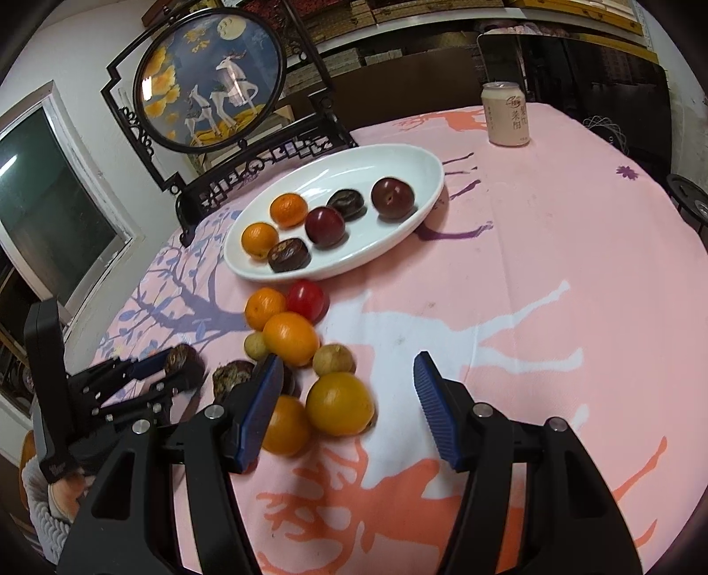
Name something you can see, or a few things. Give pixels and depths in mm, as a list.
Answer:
- yellow-orange fruit (339,403): 126 mm
- plate (416,161): 286 mm

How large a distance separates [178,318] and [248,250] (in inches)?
5.42

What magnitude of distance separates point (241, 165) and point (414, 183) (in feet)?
1.220

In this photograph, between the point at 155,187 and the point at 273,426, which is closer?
the point at 273,426

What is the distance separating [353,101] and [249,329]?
1.109 metres

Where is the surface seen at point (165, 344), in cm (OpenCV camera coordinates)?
(-22.1, 6.6, 26.6)

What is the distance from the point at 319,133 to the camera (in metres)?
0.456

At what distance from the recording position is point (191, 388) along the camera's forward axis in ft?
0.640

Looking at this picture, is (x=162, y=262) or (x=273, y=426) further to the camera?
(x=162, y=262)

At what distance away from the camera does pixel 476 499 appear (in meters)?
0.043

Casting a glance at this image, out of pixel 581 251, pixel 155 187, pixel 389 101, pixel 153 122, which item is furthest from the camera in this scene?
pixel 155 187

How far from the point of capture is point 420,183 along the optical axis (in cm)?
26.7

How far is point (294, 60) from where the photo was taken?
87.1 centimetres

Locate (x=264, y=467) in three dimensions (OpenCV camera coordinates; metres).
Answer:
(-0.053, 0.111, 0.137)

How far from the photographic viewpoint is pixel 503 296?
0.522 feet

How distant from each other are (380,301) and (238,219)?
0.761 feet

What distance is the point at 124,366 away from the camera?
0.584 feet

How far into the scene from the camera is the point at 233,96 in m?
0.369
